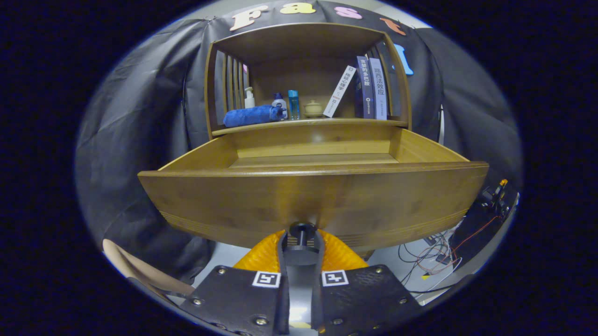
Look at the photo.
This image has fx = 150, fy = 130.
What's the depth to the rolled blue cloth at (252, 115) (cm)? roughly 38.4 cm
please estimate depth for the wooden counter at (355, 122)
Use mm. roughly 335 mm
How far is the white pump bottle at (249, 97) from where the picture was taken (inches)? roughly 20.8 in
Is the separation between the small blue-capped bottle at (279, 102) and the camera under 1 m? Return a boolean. true
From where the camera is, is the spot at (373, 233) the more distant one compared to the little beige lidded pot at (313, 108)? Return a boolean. false
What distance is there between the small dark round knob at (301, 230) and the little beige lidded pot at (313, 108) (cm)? roughly 54.0 cm
